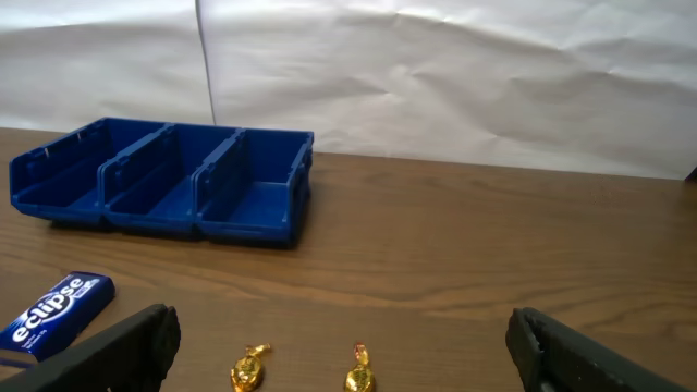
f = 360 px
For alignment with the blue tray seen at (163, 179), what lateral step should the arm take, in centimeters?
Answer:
24.2 cm left or so.
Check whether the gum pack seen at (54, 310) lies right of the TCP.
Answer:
nope
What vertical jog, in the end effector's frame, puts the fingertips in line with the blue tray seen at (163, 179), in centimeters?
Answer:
It's 12.0 cm down in the gripper's frame.
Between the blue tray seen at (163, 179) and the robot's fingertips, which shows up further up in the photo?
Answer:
The blue tray seen at (163, 179) is further up in the photo.
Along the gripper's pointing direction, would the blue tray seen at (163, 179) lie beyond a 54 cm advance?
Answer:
nope
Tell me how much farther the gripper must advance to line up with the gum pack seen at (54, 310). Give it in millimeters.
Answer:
Around 120 mm to go.
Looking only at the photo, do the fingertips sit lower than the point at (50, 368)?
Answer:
Nope.
